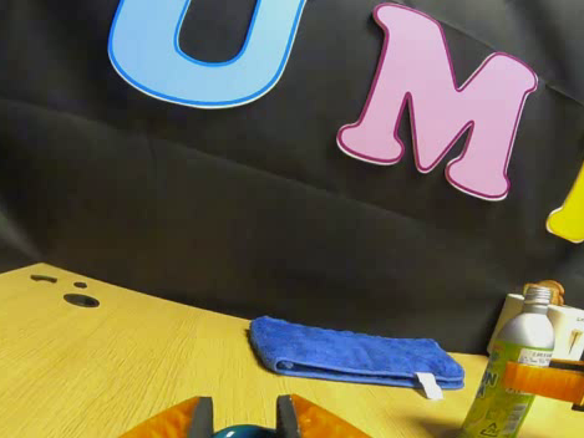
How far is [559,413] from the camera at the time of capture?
0.442 metres

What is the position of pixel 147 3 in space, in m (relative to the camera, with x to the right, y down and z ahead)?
(-0.233, -0.414, 0.555)

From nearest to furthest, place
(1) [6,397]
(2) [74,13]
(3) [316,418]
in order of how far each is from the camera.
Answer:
1. (3) [316,418]
2. (1) [6,397]
3. (2) [74,13]

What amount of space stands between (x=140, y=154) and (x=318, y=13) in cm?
41.5

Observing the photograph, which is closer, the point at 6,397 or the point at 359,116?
the point at 6,397

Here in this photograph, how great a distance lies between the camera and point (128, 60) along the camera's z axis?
1.864 ft

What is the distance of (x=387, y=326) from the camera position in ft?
2.386

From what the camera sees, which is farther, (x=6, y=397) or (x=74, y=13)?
(x=74, y=13)

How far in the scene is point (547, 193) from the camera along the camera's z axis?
724mm

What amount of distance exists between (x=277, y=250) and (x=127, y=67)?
0.427 m

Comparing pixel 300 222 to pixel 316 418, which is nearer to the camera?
pixel 316 418

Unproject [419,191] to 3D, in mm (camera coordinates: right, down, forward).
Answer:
(226, -56, 690)

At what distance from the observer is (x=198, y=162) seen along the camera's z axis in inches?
24.90

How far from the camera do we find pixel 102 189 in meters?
0.621

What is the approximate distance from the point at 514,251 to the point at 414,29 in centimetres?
53.1

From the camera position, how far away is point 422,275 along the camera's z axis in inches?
28.19

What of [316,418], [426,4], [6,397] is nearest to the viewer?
[316,418]

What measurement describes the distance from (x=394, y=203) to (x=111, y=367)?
53.1 cm

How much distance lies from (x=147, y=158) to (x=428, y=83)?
0.514 m

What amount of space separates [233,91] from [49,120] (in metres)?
0.315

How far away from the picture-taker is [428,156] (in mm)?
680

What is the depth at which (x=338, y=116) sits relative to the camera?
0.649 meters

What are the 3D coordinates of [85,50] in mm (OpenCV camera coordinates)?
(-336, -321, 550)
